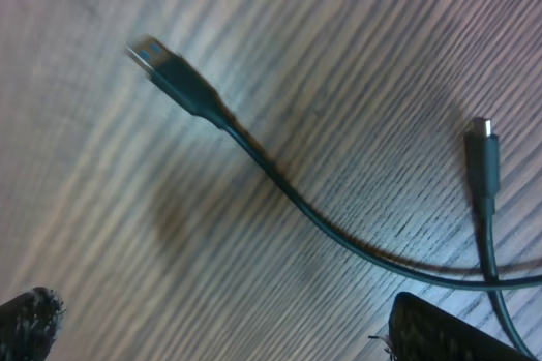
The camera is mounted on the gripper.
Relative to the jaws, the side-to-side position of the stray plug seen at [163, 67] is 27 millimetres left.
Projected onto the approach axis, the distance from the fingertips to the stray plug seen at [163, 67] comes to 73 millimetres.
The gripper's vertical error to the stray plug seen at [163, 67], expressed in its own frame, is 58 millimetres up.
